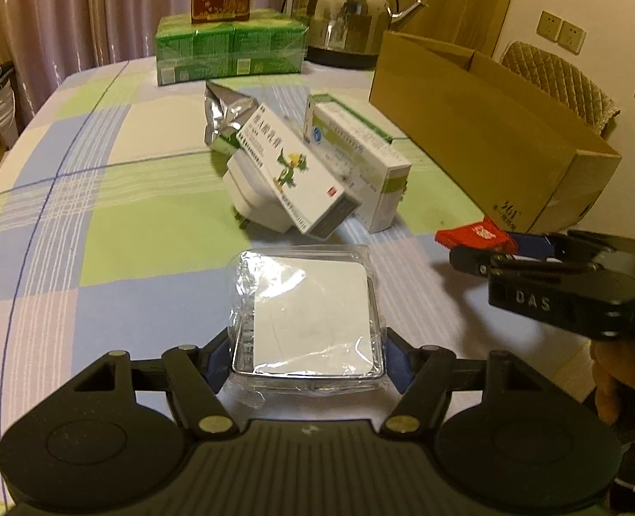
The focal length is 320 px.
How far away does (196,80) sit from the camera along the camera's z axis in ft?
1.521

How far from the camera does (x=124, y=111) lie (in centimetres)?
38.0

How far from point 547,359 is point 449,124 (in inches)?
11.07

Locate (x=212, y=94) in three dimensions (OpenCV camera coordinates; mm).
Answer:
(-130, -204, 347)

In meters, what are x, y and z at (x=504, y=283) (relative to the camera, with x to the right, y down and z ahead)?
(0.100, 0.014, 0.151)

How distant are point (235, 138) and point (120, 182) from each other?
0.133 m

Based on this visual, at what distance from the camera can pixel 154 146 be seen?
12.99 inches

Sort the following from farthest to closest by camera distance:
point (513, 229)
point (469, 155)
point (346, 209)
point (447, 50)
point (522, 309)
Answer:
point (447, 50) → point (469, 155) → point (513, 229) → point (346, 209) → point (522, 309)

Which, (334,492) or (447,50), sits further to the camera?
(447,50)

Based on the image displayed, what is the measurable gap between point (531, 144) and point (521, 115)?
3.0 centimetres

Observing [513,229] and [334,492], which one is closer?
[334,492]

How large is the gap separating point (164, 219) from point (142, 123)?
20.8 cm

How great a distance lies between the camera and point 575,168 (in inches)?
8.62

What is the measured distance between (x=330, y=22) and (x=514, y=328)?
0.627 m

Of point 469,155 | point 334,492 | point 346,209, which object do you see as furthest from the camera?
point 469,155

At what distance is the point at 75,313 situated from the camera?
18.7cm

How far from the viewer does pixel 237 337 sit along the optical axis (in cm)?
13.2

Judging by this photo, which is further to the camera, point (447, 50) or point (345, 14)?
point (345, 14)

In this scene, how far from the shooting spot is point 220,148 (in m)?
0.281

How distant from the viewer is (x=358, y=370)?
0.127 metres

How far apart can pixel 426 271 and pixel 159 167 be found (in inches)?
11.33

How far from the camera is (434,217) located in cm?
31.3

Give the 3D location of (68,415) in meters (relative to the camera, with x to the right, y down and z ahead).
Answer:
(-0.056, 0.036, 0.049)
